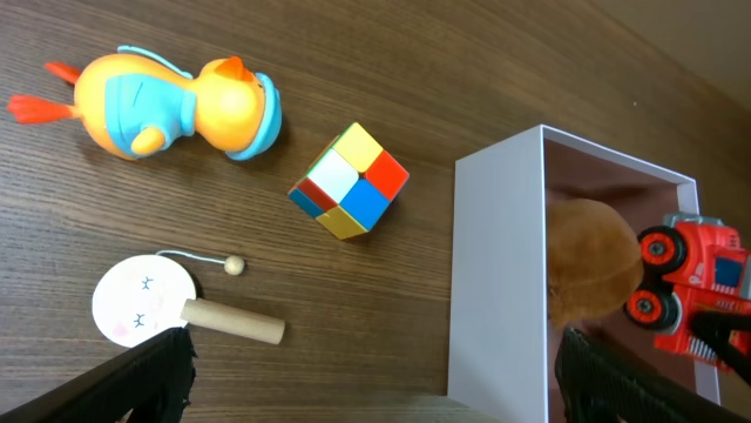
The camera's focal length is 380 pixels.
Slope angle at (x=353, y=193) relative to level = 1 deg
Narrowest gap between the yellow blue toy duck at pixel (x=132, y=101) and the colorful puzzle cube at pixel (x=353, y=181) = 2.6 centimeters
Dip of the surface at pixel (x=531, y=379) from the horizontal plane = 90 deg
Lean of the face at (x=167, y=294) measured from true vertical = 87 deg
